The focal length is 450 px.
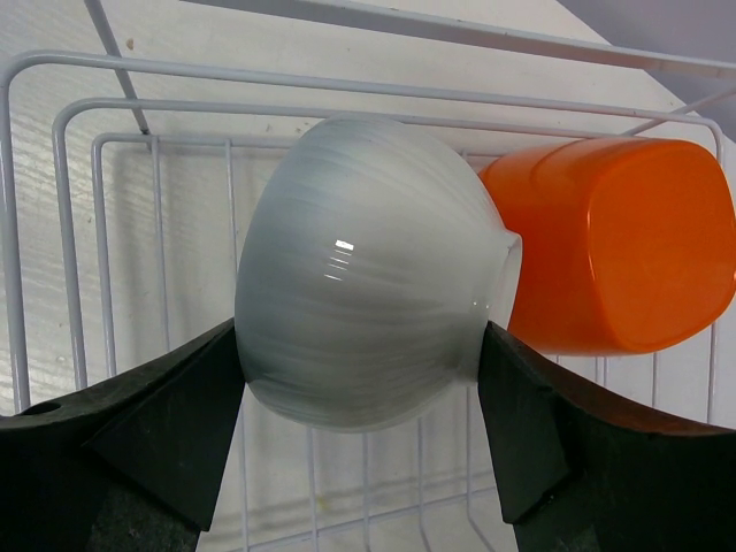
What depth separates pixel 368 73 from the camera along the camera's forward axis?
236 millimetres

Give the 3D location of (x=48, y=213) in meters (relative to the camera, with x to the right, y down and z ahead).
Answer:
(-0.141, -0.026, 0.192)

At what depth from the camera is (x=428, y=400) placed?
3.26 inches

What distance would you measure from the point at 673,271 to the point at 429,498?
17.6 centimetres

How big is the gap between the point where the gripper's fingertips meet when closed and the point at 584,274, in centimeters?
9.0

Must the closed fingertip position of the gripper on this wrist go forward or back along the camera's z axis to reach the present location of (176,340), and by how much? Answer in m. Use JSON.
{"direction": "forward", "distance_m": 0.065}

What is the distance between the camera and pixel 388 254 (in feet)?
0.400

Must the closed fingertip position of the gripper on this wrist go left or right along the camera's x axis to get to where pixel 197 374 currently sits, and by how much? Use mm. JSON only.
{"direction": "left", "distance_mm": 37}

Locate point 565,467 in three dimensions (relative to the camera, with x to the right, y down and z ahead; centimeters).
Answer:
(1.3, 1.3, 3.1)

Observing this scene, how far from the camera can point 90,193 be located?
197 millimetres

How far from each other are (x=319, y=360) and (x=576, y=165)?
0.141m

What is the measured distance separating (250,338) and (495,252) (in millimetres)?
77

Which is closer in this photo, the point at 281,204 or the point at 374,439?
the point at 281,204

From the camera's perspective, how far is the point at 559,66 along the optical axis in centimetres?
27.9

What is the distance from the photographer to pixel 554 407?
0.085 metres

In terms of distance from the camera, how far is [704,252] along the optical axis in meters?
0.187

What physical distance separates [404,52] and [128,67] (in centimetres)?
15.4

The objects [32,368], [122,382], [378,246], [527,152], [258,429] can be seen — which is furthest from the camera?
[527,152]

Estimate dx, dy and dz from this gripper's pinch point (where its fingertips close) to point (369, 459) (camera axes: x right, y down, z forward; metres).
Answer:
(0.001, 0.087, 0.106)

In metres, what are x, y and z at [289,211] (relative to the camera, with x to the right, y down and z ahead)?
(-0.023, -0.017, 0.121)

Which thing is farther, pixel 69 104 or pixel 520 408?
pixel 69 104

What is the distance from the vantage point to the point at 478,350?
0.460 feet

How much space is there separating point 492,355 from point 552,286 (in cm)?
7.3

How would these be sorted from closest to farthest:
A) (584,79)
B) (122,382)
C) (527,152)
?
(122,382) → (527,152) → (584,79)

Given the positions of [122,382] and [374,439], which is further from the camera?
[374,439]

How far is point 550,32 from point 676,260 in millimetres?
171

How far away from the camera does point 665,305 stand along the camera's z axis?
0.600 ft
